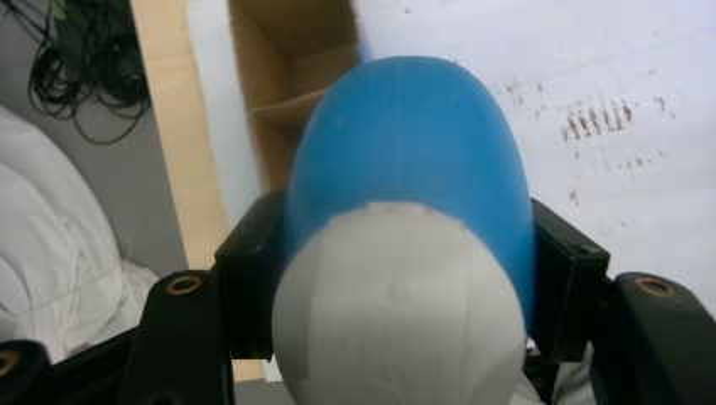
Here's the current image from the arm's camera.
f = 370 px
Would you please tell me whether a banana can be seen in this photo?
No, there isn't one.

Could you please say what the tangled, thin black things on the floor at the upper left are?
Black cables

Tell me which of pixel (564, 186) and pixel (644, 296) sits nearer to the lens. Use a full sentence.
Pixel (564, 186) and pixel (644, 296) differ in depth, and the closer of them is pixel (644, 296).

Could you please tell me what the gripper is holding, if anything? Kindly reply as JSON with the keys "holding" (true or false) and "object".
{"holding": true, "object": "rounded blue and white object"}

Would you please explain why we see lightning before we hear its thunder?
Light travels much faster through air than sound does.

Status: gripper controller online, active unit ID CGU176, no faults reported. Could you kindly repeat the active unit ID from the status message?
CGU176

